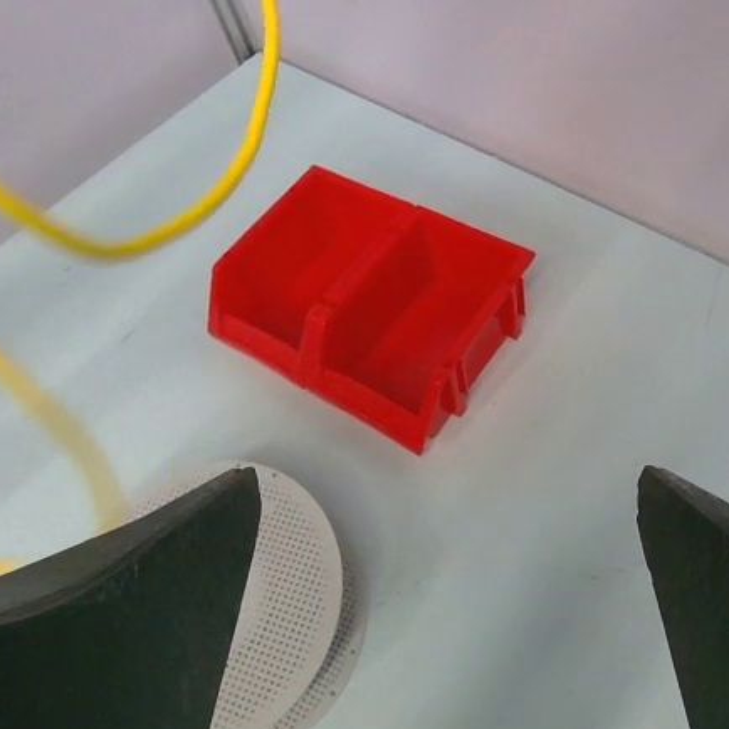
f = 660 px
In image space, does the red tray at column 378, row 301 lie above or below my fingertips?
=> Above
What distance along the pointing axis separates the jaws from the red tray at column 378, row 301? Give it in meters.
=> About 0.346m
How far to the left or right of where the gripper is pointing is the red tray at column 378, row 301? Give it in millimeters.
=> 61mm left
